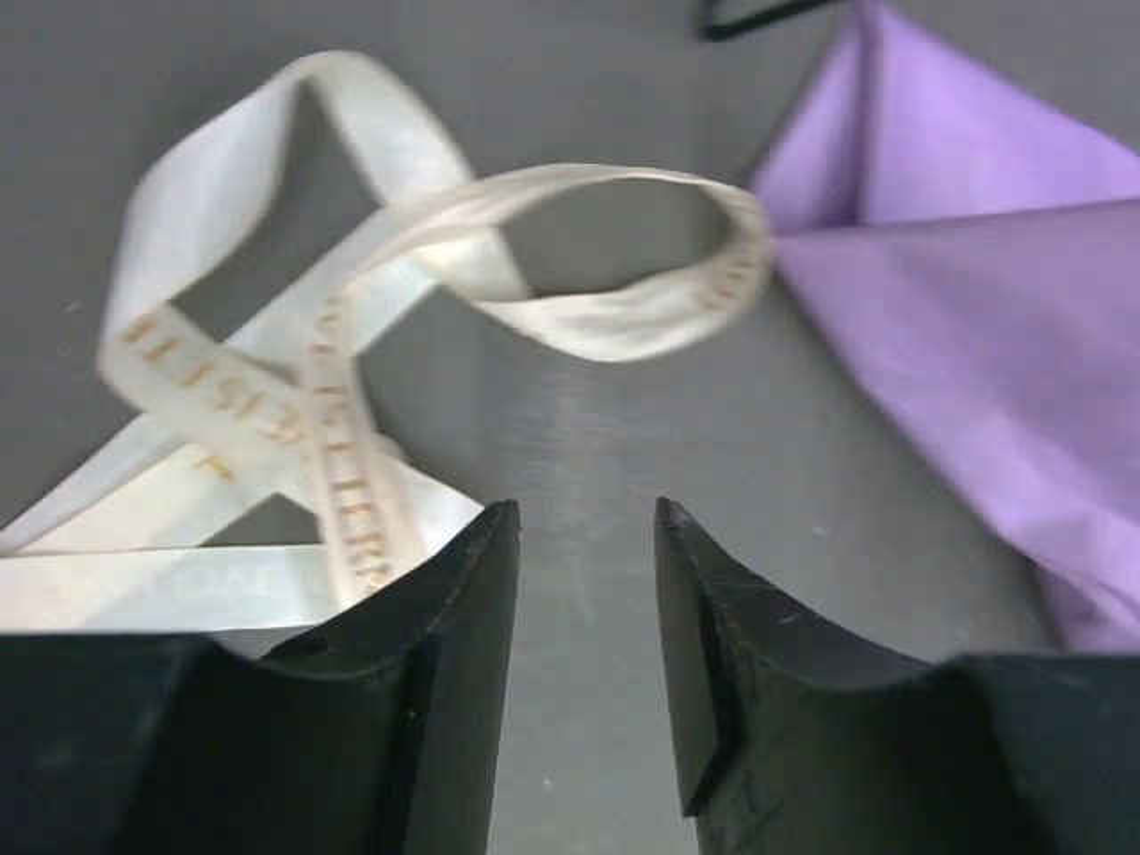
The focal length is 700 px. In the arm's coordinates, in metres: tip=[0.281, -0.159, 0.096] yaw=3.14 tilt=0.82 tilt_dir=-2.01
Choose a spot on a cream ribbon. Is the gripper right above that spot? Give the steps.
Cream ribbon: at (109, 553)
Spot straight below the gripper: (486, 457)
Offset right in the image ≈ -0.103 m
Offset up in the image ≈ -0.017 m
Image right, in the arm's axes = (cos(yaw), sin(yaw)) = (cos(3.14), sin(3.14)) = (-1.000, 0.002)
Image up, in the arm's axes = (-sin(yaw), cos(yaw)) = (-0.002, -1.000)
Move = offset right * image right + offset up * image up = -0.103 * (-1.000, 0.002) + (-0.017) * (-0.002, -1.000) = (0.103, 0.017) m
Goal = tip + move = (0.281, -0.159) + (0.103, 0.017) = (0.384, -0.142) m
Distance to move = sqrt(0.103^2 + 0.017^2) = 0.104 m
Lined up (within 0.02 m)? 0.104 >= 0.02, so no
